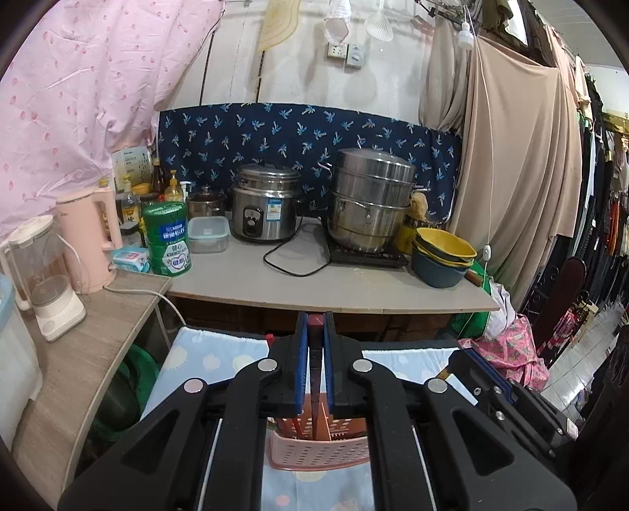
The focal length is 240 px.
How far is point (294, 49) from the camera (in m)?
0.829
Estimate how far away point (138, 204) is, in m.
0.711
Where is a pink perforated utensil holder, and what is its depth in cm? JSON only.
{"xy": [318, 452], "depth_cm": 20.6}
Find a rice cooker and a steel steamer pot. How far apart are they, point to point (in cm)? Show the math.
Rice cooker: pixel (263, 207), depth ≈ 76.8 cm
Steel steamer pot: pixel (370, 199), depth ≈ 70.3 cm
Difference across the image ≈ 33.4 cm
Depth difference = 76.8 − 70.3 = 6.5 cm
Straight-line distance = √(difference across the image² + depth difference²) = √(33.4² + 6.5²) = 34.0 cm
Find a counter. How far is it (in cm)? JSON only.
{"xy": [333, 282], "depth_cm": 68.8}
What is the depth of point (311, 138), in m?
0.937
